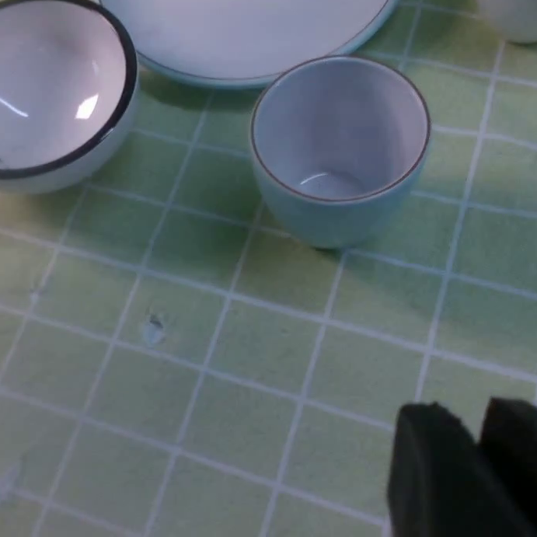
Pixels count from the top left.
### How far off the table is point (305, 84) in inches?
roughly 2.7in

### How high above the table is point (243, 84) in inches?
roughly 0.7in

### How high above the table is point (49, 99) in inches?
roughly 0.9in

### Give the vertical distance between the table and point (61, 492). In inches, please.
roughly 0.0in

